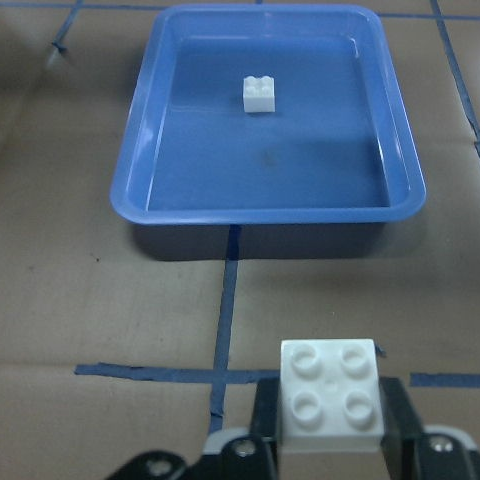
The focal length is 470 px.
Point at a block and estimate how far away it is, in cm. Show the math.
Pixel: (329, 390)
Opposite edges: (330, 340), (331, 451)
Size in the image = √((331 − 330)² + (451 − 340)²) = 111 px
Real size ≈ 3.4 cm
Depth = focal length × real size ÷ size in the image = 470 × 3.4 ÷ 111 = 14.4 cm
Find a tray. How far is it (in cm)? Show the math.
Pixel: (331, 159)
Opposite edges: (129, 115), (405, 115)
Size in the image = 405 − 129 = 276 px
Real size ≈ 26.3 cm
Depth = focal length × real size ÷ size in the image = 470 × 26.3 ÷ 276 = 44.8 cm
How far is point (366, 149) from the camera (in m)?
0.463
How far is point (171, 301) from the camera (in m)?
0.361
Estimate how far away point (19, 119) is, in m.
0.480
